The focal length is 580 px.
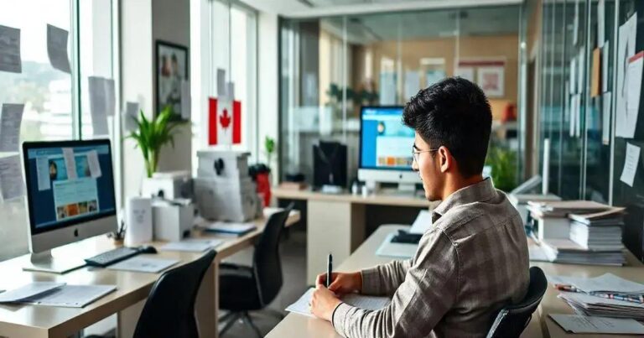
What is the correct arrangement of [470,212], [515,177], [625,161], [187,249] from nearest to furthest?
[470,212] < [625,161] < [187,249] < [515,177]

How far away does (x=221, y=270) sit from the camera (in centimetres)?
349

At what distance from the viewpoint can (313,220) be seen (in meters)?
4.82

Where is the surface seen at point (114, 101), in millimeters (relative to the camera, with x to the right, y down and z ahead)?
(-1245, -402, 3459)

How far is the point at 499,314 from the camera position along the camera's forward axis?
120cm

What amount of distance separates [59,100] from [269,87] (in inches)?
123

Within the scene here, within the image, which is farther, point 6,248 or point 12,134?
point 6,248

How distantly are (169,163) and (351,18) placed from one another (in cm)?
298

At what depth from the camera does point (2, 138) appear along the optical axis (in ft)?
8.01

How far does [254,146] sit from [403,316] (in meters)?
5.13

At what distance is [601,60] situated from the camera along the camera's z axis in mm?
2592

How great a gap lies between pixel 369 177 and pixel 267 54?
2335 millimetres

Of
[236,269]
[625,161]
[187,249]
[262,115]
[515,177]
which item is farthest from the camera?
[262,115]

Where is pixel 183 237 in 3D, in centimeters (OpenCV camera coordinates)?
(-73, 36, 303)

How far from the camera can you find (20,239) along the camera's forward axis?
119 inches

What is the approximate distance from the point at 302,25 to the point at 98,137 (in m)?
3.29

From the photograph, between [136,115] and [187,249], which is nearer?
[187,249]

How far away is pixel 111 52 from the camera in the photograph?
388 centimetres

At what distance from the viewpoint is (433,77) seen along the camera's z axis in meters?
6.07

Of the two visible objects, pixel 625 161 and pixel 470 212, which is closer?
pixel 470 212

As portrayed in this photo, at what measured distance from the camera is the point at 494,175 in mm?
4168

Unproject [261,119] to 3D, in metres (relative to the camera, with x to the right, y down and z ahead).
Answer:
(-0.67, -0.54, 6.33)

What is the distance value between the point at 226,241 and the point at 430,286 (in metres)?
1.92
